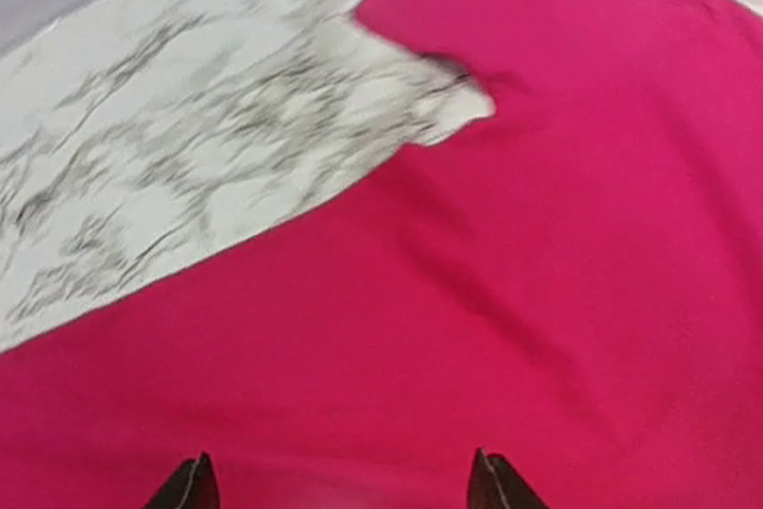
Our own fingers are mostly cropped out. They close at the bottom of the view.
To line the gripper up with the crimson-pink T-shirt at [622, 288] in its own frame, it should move 13 centimeters right and 6 centimeters down.
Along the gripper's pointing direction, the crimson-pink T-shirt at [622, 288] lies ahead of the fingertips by 14 centimeters.
